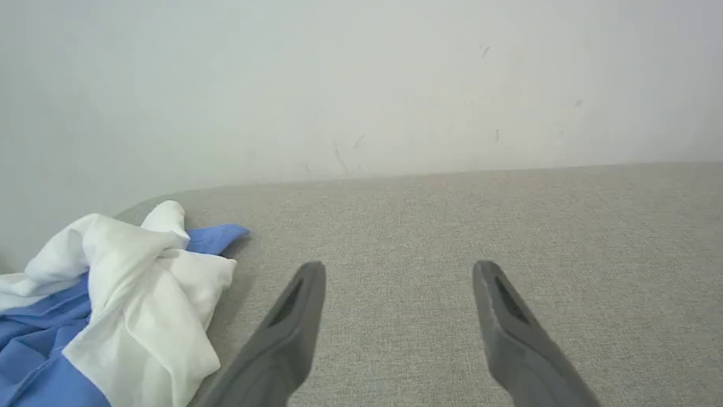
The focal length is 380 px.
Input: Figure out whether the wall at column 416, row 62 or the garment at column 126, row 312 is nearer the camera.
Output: The garment.
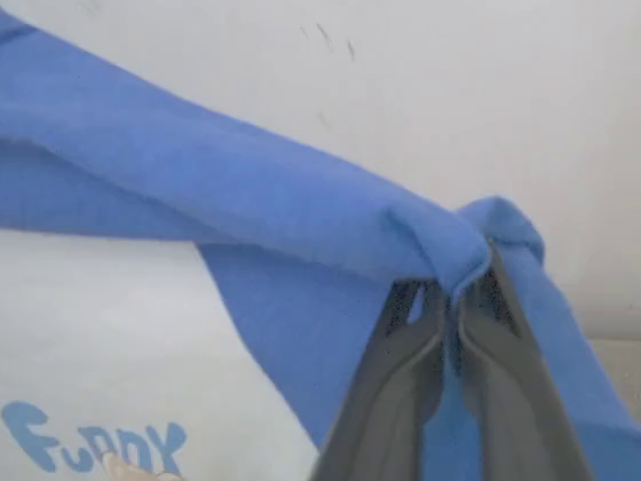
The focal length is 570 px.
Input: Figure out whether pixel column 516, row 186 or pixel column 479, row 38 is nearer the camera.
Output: Pixel column 479, row 38.
